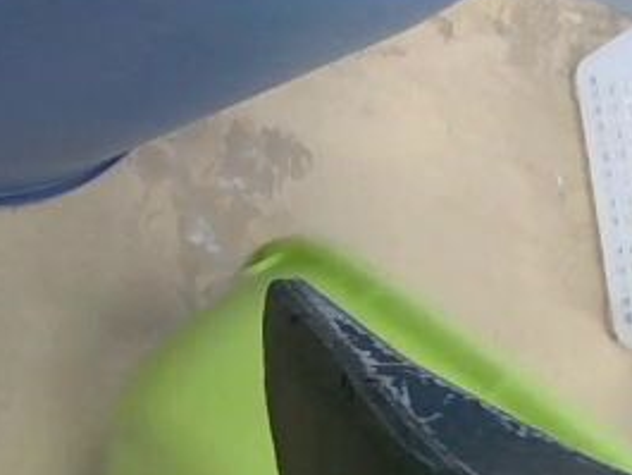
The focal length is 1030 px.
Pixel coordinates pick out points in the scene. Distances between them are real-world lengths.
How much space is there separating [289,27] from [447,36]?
1.346ft

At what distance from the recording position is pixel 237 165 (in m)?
0.54

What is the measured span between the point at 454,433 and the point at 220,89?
231 millimetres

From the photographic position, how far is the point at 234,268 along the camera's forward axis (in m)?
0.53

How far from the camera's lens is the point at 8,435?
43.7 cm

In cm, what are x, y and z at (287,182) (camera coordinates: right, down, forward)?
(-1.7, -3.0, 56.1)

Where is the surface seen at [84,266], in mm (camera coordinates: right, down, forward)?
(-108, 14, 471)

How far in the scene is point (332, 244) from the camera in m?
0.58

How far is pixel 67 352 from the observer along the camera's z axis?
1.511 feet

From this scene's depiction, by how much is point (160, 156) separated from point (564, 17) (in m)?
0.37

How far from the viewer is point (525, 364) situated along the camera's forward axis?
67.6 centimetres

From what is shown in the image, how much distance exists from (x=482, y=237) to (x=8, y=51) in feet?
1.38

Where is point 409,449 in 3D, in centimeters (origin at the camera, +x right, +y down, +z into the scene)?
(0.7, 1.7, 9.0)

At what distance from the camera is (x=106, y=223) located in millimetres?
480

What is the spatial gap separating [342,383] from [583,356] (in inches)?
24.77

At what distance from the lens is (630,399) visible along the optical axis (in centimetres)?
74.4

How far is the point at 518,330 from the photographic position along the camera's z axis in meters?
0.68
